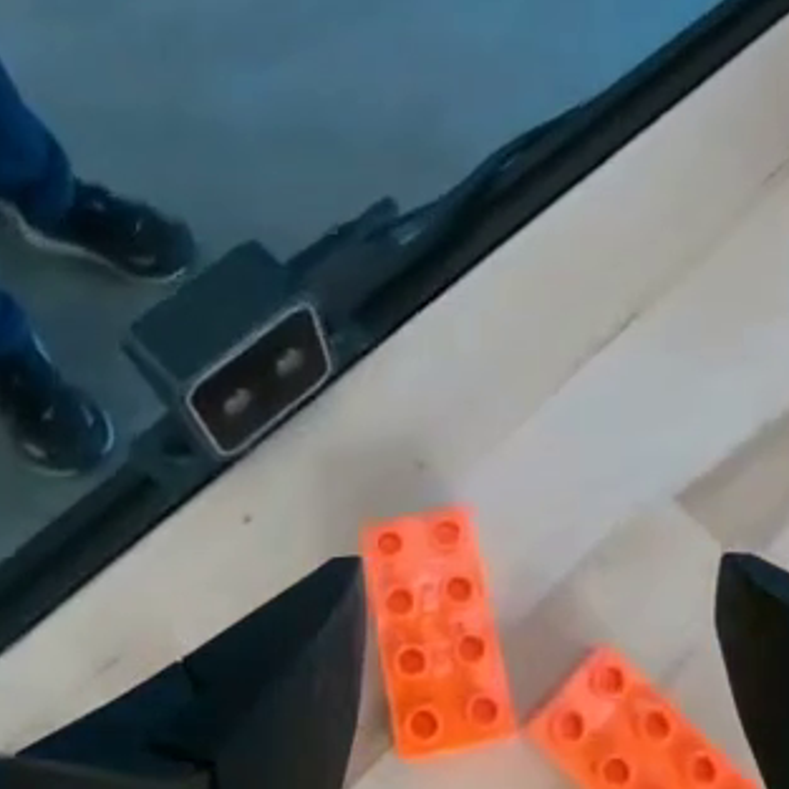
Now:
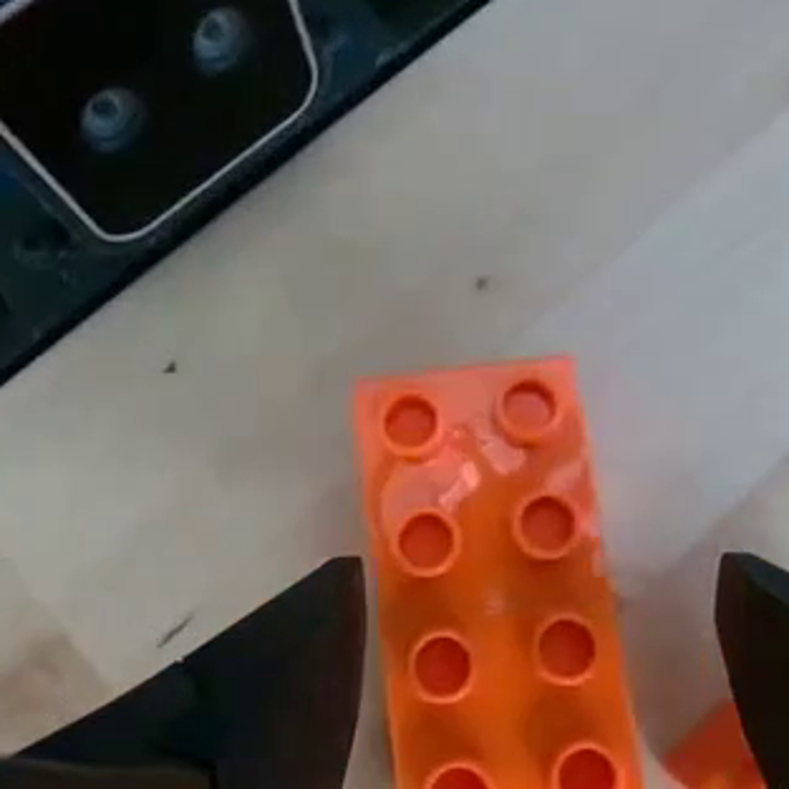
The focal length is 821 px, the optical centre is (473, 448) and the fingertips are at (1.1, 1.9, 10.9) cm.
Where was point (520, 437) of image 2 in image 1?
[443, 548]
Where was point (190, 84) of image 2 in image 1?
[273, 381]
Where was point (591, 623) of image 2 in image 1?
[482, 636]
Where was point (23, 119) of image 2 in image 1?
[205, 409]
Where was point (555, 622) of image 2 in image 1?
[465, 636]
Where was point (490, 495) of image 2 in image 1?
[430, 580]
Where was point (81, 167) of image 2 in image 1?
[220, 424]
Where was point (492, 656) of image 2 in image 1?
[436, 655]
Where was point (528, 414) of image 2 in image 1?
[446, 537]
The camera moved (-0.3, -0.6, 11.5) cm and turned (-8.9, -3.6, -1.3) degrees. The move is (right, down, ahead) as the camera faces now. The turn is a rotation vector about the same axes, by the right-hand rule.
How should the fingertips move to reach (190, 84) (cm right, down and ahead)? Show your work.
Match in image 1: (273, 381)
Lens distortion: small
Without the rotation = (273, 381) rotated by (8.9, 3.6, 1.3) degrees = (326, 248)
Disparity in y = 248 − 84 = 164 px
Pixels from centre = 248 − 448 = -200 px
Depth = (focal length × move down − pixels from centre × move ahead) / disparity = (821 × (-0.6) − (-200) × 11.5) / 164 = (-492.6 − (-2300)) / 164 = 1807.4 / 164 = 11.0 cm
Right of the camera = (x − centre x) × depth / focal length = (190 − 473) × 11.0 / 821 = -3.8 cm
Down from the camera = (y − centre y) × depth / focal length = (84 − 448) × 11.0 / 821 = -4.9 cm
Offset = (right, down, depth) − fingertips = (-3.8, -4.9, 11.0) − (1.1, 1.9, 10.9) = (-4.9, -6.8, 0.1) cm
Between the fingers? no
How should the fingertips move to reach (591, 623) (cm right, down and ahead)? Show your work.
Match in image 1: (482, 636)
Lens distortion: small
Without the rotation = (482, 636) rotated by (8.9, 3.6, 1.3) degrees = (530, 506)
Disparity in y = 506 − 623 = -117 px
Pixels from centre = 506 − 448 = 58 px
Depth = (focal length × move down − pixels from centre × move ahead) / disparity = (821 × (-0.6) − 58 × 11.5) / (-117) = (-492.6 − 667) / (-117) = -1159.6 / (-117) = 9.9 cm
Right of the camera = (x − centre x) × depth / focal length = (591 − 473) × 9.9 / 821 = 1.4 cm
Down from the camera = (y − centre y) × depth / focal length = (623 − 448) × 9.9 / 821 = 2.1 cm
Offset = (right, down, depth) − fingertips = (1.4, 2.1, 9.9) − (1.1, 1.9, 10.9) = (0.3, 0.2, -1.0) cm
Between the fingers? yes
